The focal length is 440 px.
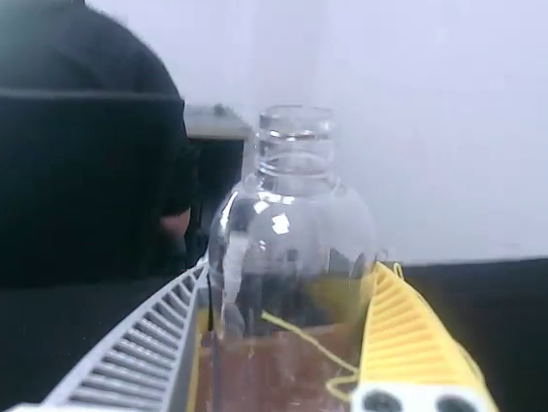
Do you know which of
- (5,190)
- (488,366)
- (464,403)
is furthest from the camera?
(5,190)

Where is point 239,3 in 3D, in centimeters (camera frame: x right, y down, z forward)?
(-14.6, -84.7, 183.1)

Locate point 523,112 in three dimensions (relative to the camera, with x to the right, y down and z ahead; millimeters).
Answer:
(462, -173, 815)

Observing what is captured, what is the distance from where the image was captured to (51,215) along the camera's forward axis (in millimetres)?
579

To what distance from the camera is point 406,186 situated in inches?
43.71

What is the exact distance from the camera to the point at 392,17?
114.4cm

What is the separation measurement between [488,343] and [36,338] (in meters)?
0.42

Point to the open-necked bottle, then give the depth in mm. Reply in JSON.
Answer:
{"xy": [293, 258], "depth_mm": 105}

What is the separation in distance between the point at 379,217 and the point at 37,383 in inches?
40.04

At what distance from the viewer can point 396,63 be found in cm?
113.4

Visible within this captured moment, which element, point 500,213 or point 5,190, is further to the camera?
point 500,213

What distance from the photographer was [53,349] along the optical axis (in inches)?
14.27

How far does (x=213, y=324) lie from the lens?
0.12 m

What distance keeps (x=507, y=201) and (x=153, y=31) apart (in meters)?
1.55

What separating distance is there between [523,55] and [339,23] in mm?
686

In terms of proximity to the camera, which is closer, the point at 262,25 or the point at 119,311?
the point at 119,311

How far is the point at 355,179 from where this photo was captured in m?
1.32

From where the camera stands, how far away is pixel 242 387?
11.5 centimetres
